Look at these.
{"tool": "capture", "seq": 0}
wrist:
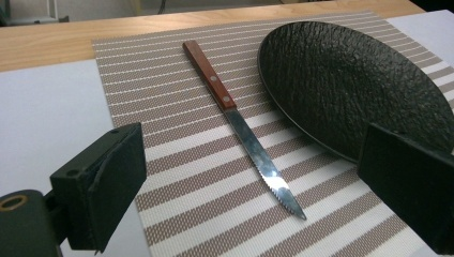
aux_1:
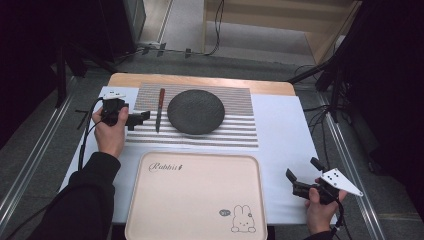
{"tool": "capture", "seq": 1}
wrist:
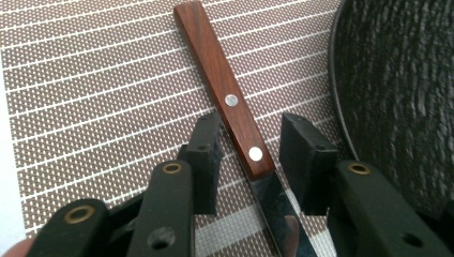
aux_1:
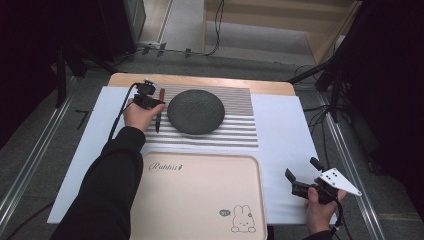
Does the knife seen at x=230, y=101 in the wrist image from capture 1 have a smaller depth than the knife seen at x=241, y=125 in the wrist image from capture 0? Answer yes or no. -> yes
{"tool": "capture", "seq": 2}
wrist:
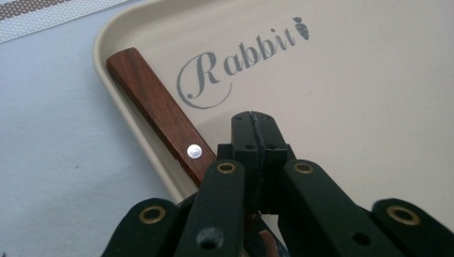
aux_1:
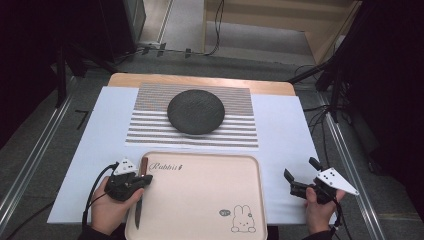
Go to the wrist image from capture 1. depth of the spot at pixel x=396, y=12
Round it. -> about 0.13 metres
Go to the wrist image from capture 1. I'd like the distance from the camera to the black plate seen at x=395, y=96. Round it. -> about 0.12 metres
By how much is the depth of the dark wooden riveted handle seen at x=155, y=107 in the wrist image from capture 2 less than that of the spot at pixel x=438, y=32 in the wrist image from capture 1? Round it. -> 0.03 metres
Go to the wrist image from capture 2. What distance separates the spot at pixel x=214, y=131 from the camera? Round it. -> about 0.11 metres
